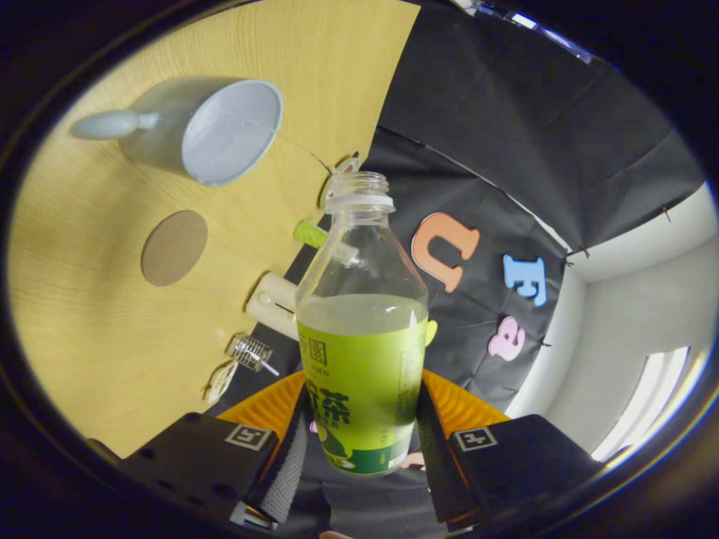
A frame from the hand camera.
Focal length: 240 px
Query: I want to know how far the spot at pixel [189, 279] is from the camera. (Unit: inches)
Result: 13.5 inches
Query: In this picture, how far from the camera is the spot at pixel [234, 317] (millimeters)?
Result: 614 millimeters
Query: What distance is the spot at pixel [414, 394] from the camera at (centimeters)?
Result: 10.1 centimeters
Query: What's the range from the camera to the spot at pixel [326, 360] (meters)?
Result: 0.090 meters
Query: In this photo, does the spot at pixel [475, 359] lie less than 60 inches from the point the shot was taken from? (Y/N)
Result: Y
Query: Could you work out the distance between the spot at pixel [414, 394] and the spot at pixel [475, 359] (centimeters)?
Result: 103.0 centimeters
